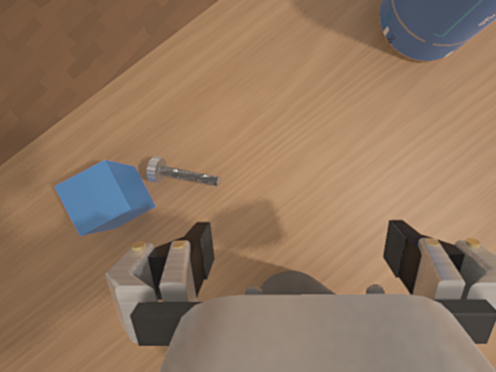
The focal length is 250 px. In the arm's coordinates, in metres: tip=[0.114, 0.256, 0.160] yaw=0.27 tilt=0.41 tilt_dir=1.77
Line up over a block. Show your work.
Block: pixel (104, 196)
Spot straight below the gripper: (287, 222)
Gap right in the image ≈ -0.120 m
Gap up in the image ≈ 0.022 m
Image right, in the arm's axes = (cos(yaw), sin(yaw)) = (cos(0.27), sin(0.27)) = (0.964, 0.267)
Image up, in the arm's axes = (-sin(yaw), cos(yaw)) = (-0.267, 0.964)
Move = gap right × image right + gap up × image up = -0.120 × (0.964, 0.267) + 0.022 × (-0.267, 0.964) = (-0.122, -0.011) m
Target = tip + move = (0.114, 0.256) + (-0.122, -0.011) = (-0.008, 0.245) m
Distance to move = √((-0.122)² + (-0.011)²) = 0.122 m
Lined up before the move (within 0.02 m)? 0.122 ≥ 0.02, so no
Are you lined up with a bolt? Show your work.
Bolt: pixel (160, 169)
Spot straight below the gripper: (287, 222)
Gap right in the image ≈ -0.093 m
Gap up in the image ≈ 0.041 m
Image right, in the arm's axes = (cos(yaw), sin(yaw)) = (cos(0.27), sin(0.27)) = (0.964, 0.267)
Image up, in the arm's axes = (-sin(yaw), cos(yaw)) = (-0.267, 0.964)
Move = gap right × image right + gap up × image up = -0.093 × (0.964, 0.267) + 0.041 × (-0.267, 0.964) = (-0.101, 0.015) m
Target = tip + move = (0.114, 0.256) + (-0.101, 0.015) = (0.013, 0.271) m
Distance to move = √((-0.101)² + 0.015²) = 0.102 m
Lined up (within 0.02 m)? 0.102 ≥ 0.02, so no
